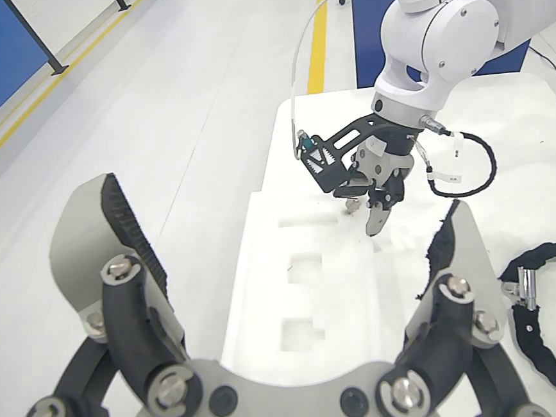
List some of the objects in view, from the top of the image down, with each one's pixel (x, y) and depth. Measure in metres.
1. small metal part: [352, 204]; 0.486 m
2. small metal part: [526, 278]; 0.367 m
3. small metal part: [483, 321]; 0.078 m

